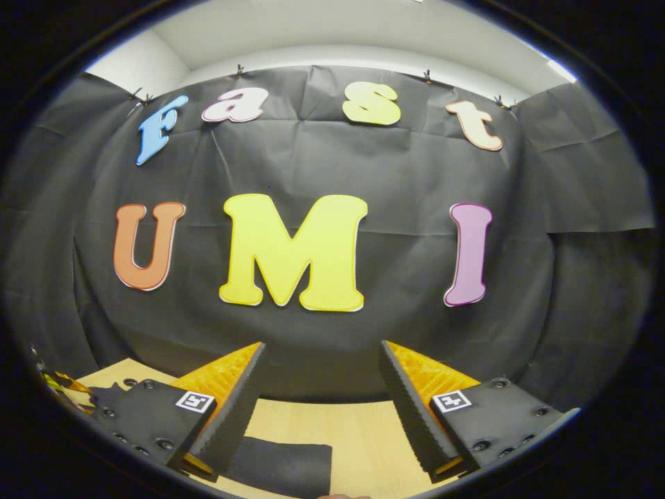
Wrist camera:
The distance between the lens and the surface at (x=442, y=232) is 54.7 cm.
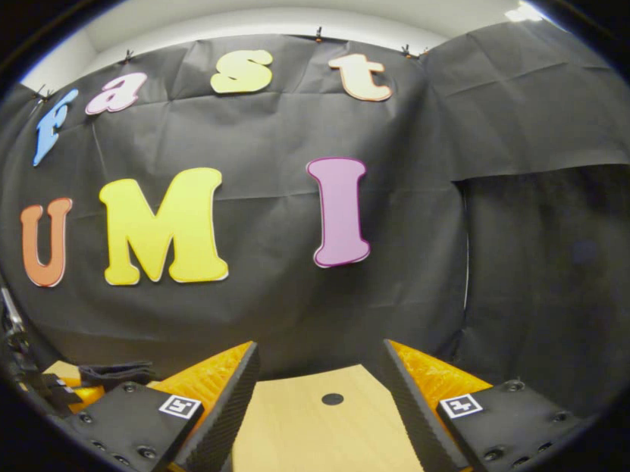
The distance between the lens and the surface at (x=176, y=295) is 53.9 cm.
